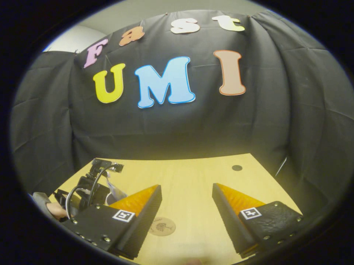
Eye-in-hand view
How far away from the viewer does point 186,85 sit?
58.4 cm
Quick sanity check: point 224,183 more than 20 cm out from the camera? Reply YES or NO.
YES
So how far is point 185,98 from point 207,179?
46.4 cm
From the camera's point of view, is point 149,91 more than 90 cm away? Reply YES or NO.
NO
